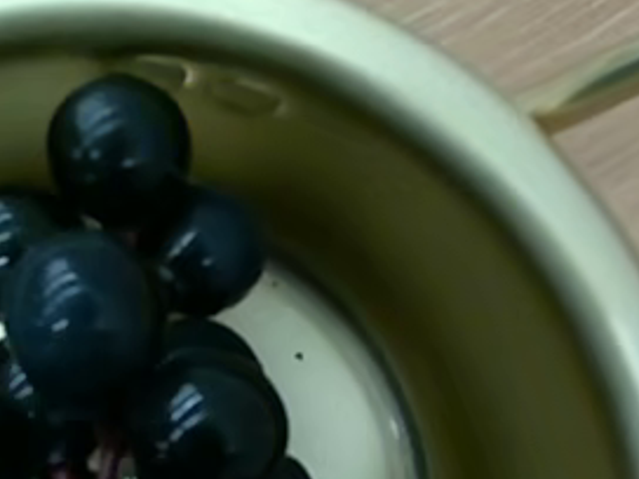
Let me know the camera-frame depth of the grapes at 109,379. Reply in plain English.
The z-distance from the camera to the grapes at 109,379 is 4.0 in.

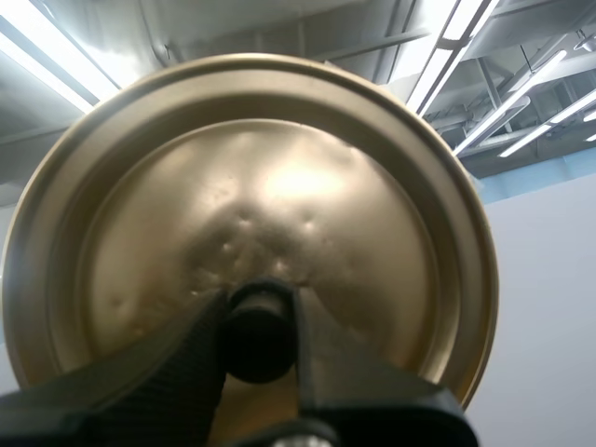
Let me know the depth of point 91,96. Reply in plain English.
The z-distance from the camera to point 91,96 is 68.1 in.

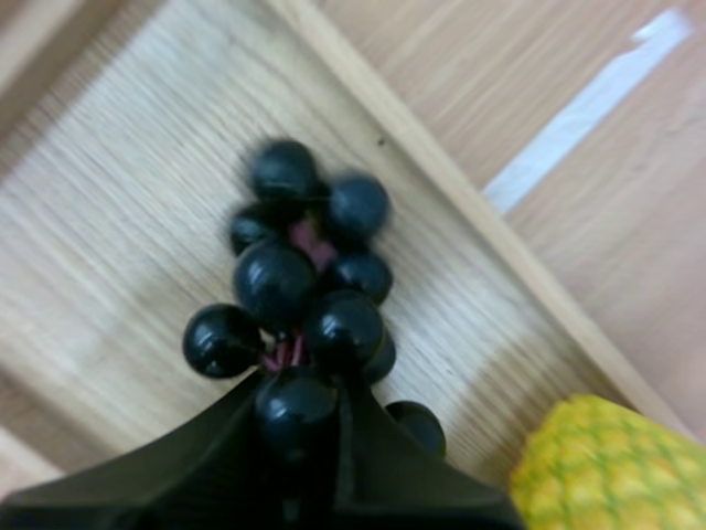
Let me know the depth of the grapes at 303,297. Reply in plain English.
The z-distance from the camera to the grapes at 303,297 is 4.1 in.

